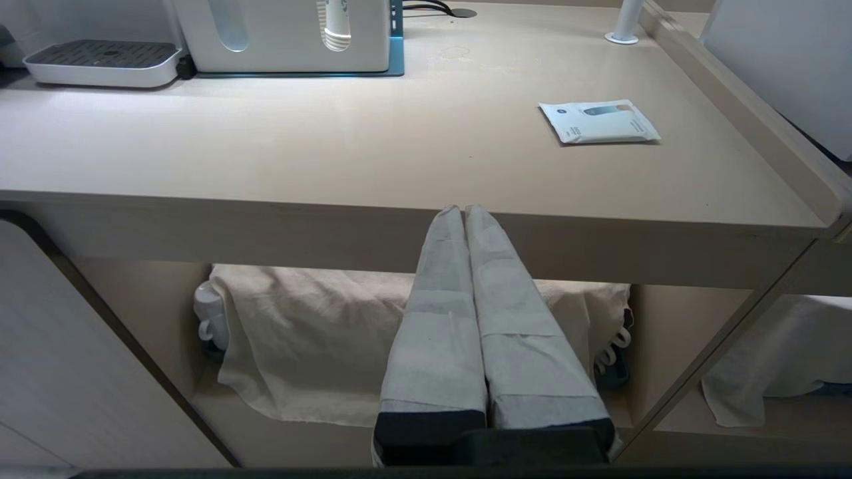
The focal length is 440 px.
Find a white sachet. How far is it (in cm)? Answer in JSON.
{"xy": [604, 122], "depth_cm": 53.3}
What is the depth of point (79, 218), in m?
0.463
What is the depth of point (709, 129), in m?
0.535
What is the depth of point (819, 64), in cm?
49.4
